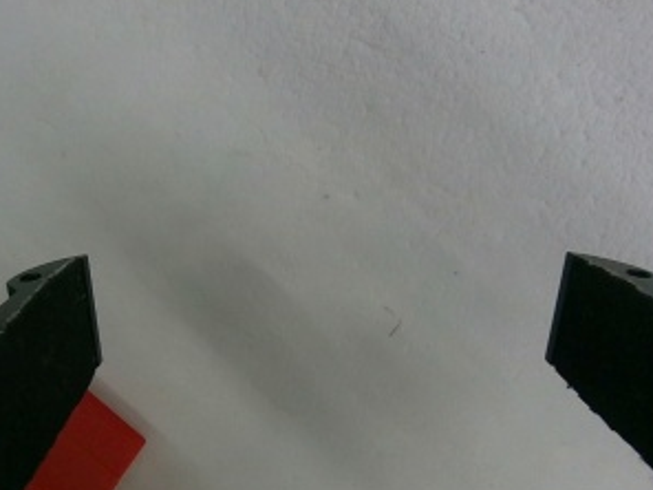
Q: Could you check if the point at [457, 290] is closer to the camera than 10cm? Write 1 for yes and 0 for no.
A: 0
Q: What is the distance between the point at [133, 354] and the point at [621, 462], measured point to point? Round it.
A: 14cm.
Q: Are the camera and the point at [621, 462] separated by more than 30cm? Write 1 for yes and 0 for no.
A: 0
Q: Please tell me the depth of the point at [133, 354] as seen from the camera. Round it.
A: 13cm.
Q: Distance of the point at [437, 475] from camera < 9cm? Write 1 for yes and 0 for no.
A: 0
